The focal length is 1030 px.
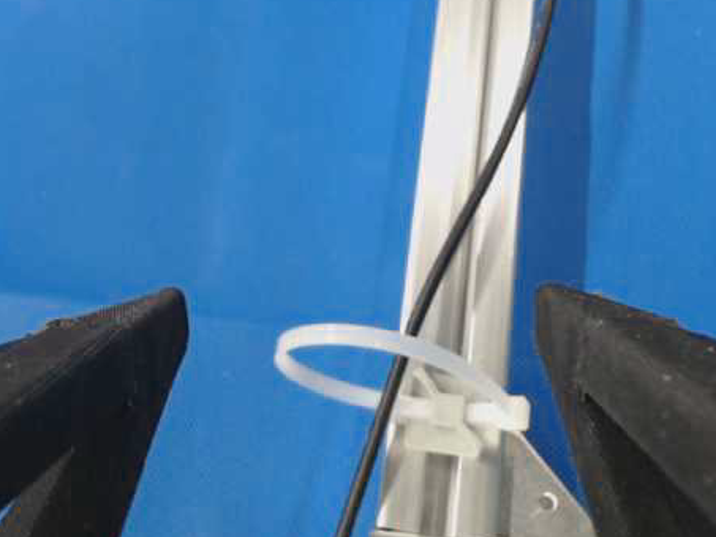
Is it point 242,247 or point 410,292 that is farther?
point 242,247

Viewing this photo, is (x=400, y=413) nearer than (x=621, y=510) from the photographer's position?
No

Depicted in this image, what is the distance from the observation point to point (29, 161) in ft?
1.09

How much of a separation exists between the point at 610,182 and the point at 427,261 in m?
0.07

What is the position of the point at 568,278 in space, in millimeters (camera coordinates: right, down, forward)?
(63, 3, 308)

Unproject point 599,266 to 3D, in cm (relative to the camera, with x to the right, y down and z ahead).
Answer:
(7.3, -0.1, 30.9)

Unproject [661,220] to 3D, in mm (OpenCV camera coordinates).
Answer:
(93, -15, 315)

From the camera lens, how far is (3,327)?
1.014 ft

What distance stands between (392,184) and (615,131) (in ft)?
0.24

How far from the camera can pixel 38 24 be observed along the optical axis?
35.6 cm

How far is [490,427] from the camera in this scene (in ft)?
0.84

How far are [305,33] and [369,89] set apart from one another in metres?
0.03

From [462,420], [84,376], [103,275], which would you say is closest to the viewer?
[84,376]

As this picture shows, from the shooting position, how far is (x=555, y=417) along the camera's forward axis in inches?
11.36

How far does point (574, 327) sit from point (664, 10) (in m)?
0.24

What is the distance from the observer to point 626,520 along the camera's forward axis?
12.4 cm

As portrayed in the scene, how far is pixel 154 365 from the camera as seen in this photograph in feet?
0.46

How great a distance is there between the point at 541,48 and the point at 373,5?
6.8 cm

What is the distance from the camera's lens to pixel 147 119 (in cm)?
33.8

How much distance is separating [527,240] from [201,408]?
0.11 m

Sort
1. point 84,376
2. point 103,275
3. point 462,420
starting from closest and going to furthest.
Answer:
point 84,376, point 462,420, point 103,275

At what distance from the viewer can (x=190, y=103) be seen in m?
0.34
